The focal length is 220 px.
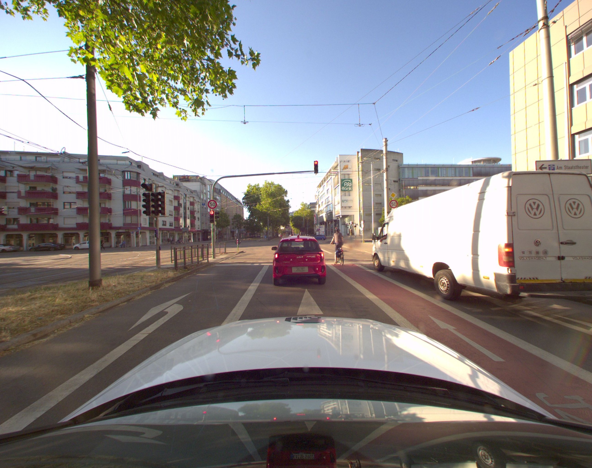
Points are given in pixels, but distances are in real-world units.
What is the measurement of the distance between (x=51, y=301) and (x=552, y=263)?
9689 millimetres

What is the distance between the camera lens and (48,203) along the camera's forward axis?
142 ft

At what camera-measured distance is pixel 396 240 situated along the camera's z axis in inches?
295

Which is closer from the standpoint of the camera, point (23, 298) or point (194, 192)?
point (23, 298)

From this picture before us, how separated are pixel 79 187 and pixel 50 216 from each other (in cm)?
689

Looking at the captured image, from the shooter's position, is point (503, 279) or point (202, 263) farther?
point (202, 263)

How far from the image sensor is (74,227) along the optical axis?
40402mm

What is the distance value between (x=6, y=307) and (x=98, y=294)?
53.0 inches

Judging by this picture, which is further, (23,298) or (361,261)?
(361,261)

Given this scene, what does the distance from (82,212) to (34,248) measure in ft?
29.4

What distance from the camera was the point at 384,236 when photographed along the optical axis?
27.8 feet

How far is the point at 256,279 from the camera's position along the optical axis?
749cm

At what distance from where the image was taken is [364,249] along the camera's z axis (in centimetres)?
2033

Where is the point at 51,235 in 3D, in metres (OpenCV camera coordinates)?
(-49.10, 0.59, 43.73)

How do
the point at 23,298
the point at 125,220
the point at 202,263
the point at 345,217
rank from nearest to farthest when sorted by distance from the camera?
the point at 23,298, the point at 202,263, the point at 125,220, the point at 345,217

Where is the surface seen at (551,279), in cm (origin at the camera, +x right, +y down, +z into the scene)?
(424, 79, 374)

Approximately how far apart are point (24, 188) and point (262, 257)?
53.0m

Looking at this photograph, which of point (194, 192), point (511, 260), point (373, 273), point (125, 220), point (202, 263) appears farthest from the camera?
point (194, 192)

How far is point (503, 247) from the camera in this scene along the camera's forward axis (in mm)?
3757

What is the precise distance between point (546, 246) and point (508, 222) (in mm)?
767

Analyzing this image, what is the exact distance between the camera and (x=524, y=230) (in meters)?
3.79

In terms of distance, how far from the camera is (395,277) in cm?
764

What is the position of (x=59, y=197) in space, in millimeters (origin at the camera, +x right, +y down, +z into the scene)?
(-43612, -6362, 40183)
